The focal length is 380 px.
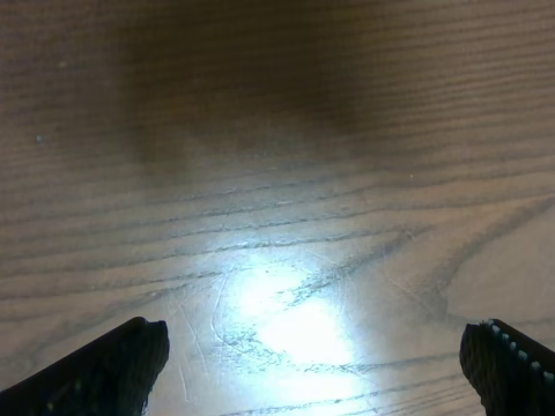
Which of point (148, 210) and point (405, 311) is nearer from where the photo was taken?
point (148, 210)

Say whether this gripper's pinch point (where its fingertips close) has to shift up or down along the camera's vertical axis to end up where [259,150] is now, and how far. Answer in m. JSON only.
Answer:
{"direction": "up", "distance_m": 0.059}

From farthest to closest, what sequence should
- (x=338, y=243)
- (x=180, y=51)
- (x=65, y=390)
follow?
(x=338, y=243), (x=180, y=51), (x=65, y=390)

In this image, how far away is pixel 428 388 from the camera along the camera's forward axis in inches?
7.87

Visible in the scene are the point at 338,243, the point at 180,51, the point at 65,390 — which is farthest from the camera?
the point at 338,243

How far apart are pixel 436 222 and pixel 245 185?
3.71 inches

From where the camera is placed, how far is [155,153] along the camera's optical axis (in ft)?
0.53

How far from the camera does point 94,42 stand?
15.1 centimetres

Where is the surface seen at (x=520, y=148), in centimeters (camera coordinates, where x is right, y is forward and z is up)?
(12.1, 17.4, 3.0)

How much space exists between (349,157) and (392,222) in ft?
0.13

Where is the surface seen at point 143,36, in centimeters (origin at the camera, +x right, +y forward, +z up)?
(-5.1, 15.1, 6.7)

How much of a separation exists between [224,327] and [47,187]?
96 mm

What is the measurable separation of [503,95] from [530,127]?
0.02 metres

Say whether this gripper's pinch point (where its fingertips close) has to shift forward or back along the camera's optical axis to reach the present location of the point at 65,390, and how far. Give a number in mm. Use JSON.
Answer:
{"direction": "back", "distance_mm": 27}

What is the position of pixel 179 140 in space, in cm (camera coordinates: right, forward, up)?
(-4.0, 16.1, 2.8)

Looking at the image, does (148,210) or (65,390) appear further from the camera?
(148,210)

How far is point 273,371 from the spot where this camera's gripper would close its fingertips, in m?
0.11

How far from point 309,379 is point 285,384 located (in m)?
0.01

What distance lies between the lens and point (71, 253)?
0.17 meters

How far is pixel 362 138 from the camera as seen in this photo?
0.17 m

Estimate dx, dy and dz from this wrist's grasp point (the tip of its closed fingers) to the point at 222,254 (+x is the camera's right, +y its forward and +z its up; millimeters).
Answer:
(-33, 78, 13)

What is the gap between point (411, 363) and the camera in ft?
0.64

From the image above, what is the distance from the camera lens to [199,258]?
0.17 metres

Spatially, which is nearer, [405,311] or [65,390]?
[65,390]

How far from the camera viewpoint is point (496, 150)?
173 mm

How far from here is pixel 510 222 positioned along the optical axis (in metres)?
0.18
